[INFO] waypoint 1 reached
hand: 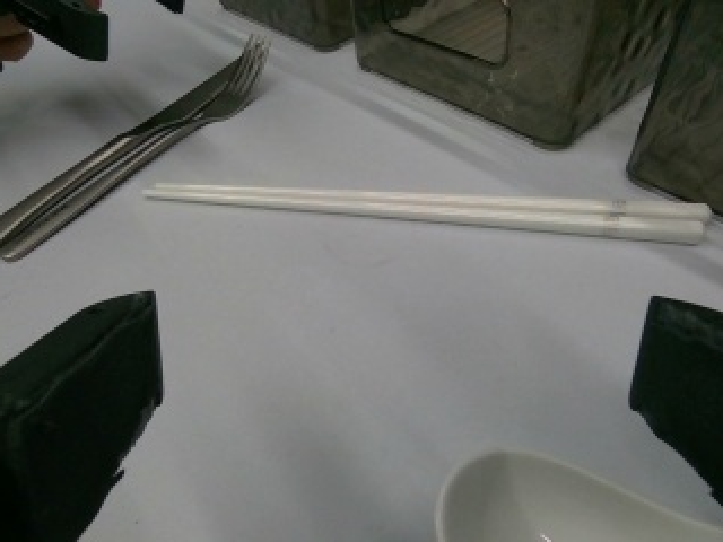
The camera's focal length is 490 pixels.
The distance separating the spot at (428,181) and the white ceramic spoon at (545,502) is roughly 14.5 cm.
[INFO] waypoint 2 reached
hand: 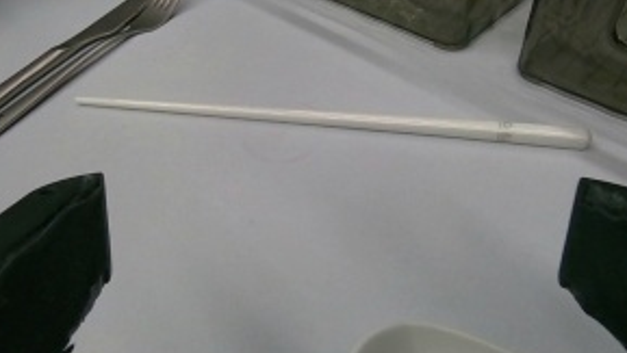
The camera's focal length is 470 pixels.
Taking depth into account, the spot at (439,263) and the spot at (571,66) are 10.9 cm apart.
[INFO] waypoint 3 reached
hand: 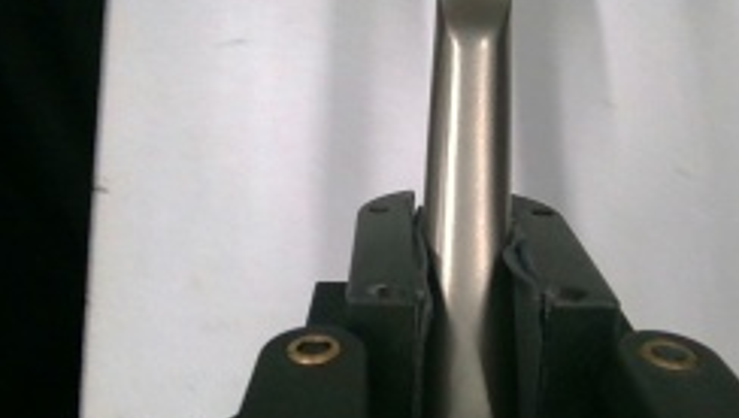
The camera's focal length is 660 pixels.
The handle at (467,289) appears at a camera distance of 9.0 cm.
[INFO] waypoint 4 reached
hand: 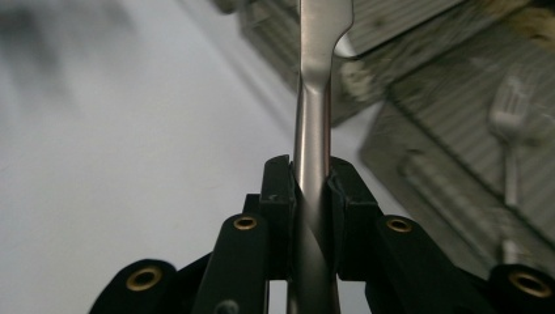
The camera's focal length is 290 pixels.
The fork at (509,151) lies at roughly 22.6 cm from the camera.
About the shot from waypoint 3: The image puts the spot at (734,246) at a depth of 14.0 cm.
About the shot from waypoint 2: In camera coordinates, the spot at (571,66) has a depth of 20.5 cm.
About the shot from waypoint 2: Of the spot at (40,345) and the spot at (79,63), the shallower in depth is the spot at (40,345).
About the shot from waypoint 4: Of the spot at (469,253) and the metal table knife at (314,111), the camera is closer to the metal table knife at (314,111).
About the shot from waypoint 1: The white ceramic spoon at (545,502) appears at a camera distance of 12.5 cm.
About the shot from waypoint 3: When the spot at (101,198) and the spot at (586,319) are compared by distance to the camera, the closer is the spot at (586,319).
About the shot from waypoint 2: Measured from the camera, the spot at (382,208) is 18.5 cm away.
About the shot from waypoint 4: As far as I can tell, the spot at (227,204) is 20.8 cm from the camera.
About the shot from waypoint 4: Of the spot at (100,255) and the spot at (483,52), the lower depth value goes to the spot at (100,255).
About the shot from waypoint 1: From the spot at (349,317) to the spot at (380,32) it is 18.0 cm.
